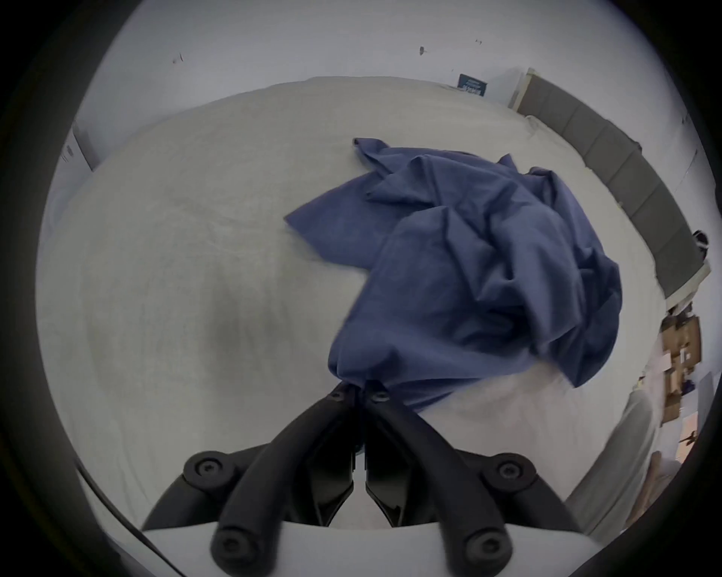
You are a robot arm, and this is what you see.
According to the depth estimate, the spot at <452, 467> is 4.3 cm from the camera.
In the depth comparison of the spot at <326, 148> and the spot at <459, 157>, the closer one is the spot at <459, 157>.
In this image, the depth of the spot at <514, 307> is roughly 12.6 cm.
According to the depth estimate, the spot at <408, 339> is 11.8 cm from the camera.
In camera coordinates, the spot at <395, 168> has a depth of 18.2 cm.
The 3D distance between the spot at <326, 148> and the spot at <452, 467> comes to 28.3 cm.
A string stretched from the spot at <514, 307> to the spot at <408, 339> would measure 8.3 cm.
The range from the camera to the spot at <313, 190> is 17.6 cm.
